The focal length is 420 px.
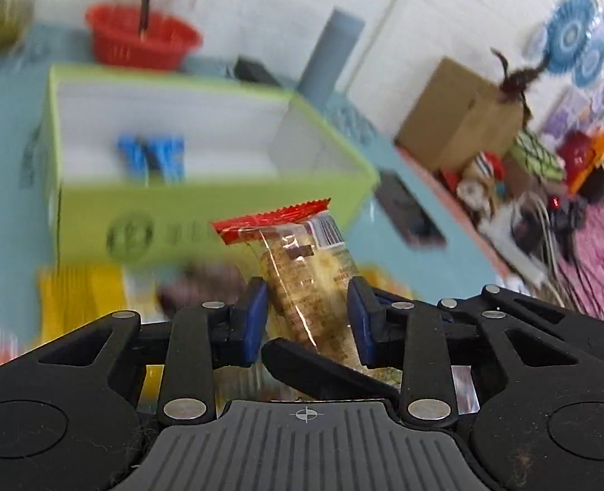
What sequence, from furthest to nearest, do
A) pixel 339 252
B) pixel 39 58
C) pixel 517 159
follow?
pixel 517 159 > pixel 39 58 > pixel 339 252

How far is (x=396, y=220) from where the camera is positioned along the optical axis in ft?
1.717

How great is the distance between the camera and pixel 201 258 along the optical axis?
318 mm

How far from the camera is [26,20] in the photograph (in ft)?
1.362

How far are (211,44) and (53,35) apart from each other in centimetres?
29.1

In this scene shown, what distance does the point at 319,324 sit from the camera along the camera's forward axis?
14.6cm

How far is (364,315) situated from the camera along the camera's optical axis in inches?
4.67

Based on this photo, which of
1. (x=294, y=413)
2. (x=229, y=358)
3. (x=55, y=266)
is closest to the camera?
(x=294, y=413)

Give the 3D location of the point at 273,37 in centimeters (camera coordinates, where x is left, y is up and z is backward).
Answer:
(5.5, 38.9, -71.0)

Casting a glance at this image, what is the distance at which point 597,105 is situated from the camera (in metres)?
1.318

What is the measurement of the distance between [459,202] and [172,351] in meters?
0.891

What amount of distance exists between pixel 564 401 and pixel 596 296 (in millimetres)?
1124

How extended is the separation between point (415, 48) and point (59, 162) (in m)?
0.844

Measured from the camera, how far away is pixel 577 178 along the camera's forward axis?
56.90 inches

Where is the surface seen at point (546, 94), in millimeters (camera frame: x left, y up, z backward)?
(-823, 480, -1144)

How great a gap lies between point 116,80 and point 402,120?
2.642ft

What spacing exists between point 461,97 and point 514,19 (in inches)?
12.25

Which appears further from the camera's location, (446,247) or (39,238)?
(446,247)

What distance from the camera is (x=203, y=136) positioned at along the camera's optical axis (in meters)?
0.430

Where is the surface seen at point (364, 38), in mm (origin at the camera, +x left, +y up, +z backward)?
(-128, 426, -775)

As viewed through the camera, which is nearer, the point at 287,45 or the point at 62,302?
the point at 62,302

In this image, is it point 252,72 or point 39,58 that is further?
point 252,72

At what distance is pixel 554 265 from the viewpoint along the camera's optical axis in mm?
818
